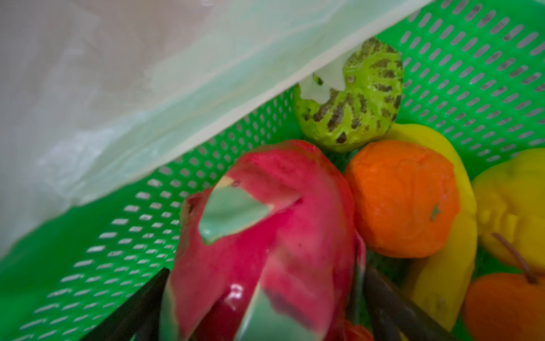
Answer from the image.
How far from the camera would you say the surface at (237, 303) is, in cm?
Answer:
6.1 centimeters.
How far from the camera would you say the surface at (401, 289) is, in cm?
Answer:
12.5 centimeters.
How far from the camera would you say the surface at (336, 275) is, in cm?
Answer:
7.7 centimeters.
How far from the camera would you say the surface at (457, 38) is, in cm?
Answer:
11.4 centimeters.
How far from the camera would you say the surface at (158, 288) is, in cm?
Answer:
8.1 centimeters.
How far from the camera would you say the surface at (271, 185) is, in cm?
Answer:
7.6 centimeters.
